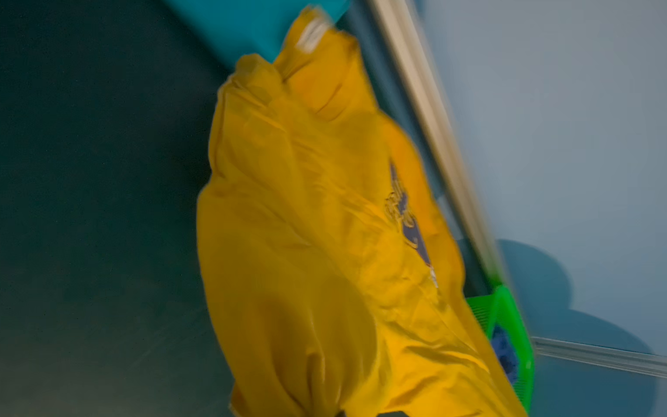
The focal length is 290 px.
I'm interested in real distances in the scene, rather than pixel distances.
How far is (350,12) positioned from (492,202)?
15.94 inches

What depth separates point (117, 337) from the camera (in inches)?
8.50

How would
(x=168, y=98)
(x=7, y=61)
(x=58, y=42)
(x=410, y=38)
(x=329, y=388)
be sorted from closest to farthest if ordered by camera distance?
(x=329, y=388) → (x=7, y=61) → (x=58, y=42) → (x=168, y=98) → (x=410, y=38)

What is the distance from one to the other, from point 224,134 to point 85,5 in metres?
0.168

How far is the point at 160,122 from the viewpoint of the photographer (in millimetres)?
260

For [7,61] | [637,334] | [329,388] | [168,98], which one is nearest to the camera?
[329,388]

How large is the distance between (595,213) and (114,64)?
2.241 feet

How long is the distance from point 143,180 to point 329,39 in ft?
0.730

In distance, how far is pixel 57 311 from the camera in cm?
19.3

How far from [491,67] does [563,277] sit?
46.1cm

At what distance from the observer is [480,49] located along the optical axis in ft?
1.412

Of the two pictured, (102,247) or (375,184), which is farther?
(375,184)

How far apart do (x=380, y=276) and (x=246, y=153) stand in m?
0.156

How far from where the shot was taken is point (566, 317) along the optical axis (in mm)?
717

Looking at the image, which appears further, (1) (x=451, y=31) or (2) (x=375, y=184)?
(1) (x=451, y=31)

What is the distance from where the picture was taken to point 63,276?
198 millimetres

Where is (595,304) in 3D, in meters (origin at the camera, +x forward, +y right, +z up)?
(0.649, 0.566, -0.196)

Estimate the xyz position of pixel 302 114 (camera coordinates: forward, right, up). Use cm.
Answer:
(26.7, -2.9, 7.6)

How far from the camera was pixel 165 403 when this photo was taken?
0.768ft

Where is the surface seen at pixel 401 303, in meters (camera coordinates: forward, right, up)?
(0.276, 0.064, -0.085)

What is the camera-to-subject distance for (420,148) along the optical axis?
1.712 feet

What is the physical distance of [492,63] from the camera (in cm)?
43.5
